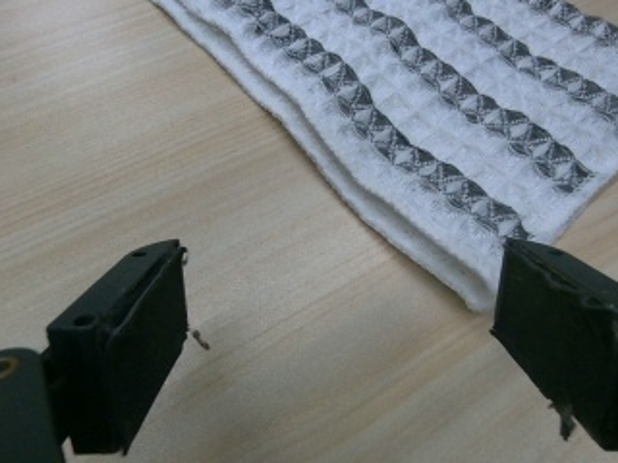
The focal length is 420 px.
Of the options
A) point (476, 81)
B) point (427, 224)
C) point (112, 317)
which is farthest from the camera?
point (476, 81)

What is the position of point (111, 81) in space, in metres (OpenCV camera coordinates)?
(-0.072, -0.054, 0.151)

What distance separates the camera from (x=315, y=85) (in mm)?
152

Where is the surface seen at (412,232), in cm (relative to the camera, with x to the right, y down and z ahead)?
(3.2, 0.0, 13.1)

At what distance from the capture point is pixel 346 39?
167mm

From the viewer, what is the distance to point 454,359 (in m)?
0.117

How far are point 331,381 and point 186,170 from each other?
80mm

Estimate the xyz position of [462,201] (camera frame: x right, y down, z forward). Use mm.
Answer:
(50, -10, 136)

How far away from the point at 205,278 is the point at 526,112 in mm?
130

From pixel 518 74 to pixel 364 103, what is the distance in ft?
0.218

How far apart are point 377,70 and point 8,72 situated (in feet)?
0.444

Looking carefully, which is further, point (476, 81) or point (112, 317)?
point (476, 81)

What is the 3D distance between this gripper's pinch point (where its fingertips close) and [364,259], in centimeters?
1.6

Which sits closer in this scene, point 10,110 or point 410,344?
point 410,344

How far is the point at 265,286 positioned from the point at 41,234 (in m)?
0.069

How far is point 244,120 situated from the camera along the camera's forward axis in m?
0.148

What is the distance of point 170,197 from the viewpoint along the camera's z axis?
0.132m

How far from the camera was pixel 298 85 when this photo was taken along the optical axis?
5.99 inches

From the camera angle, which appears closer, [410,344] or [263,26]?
[410,344]

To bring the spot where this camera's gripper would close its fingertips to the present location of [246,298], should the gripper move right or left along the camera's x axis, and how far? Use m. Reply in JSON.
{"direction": "left", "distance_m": 0.028}

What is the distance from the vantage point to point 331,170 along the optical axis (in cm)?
14.0

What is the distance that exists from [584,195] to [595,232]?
0.013 m

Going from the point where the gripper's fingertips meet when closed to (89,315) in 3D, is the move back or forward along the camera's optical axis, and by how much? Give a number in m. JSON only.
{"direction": "back", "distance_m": 0.050}

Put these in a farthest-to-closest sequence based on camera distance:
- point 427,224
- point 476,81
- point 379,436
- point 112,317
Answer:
1. point 476,81
2. point 427,224
3. point 379,436
4. point 112,317

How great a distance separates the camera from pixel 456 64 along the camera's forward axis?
0.165 meters

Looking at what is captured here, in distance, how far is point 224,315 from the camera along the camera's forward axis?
0.386 feet

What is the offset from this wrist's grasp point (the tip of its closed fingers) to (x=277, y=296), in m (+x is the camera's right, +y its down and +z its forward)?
(-0.019, 0.011, 0.007)
